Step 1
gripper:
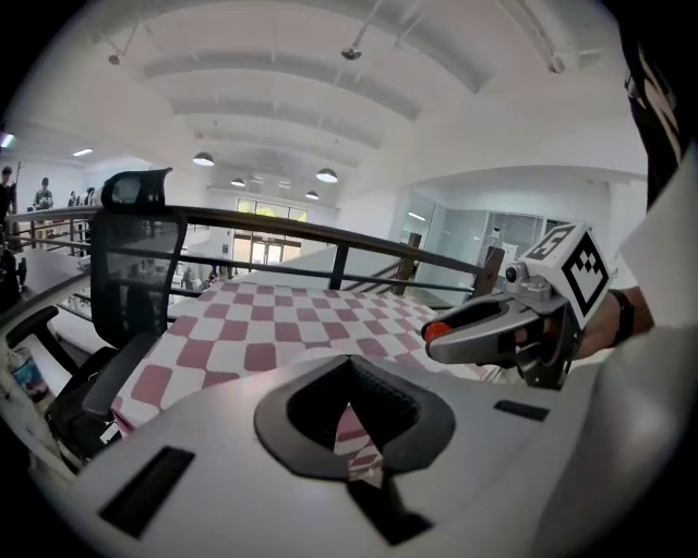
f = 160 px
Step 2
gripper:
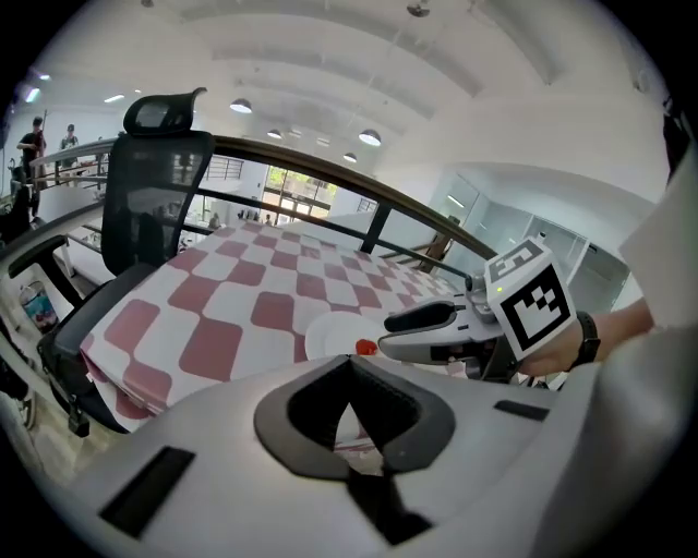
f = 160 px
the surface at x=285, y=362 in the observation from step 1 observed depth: 30cm
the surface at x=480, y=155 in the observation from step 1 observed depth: 145cm
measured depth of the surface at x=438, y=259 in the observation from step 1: 103cm
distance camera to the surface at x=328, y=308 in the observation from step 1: 58cm
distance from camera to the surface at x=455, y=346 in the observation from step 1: 11cm
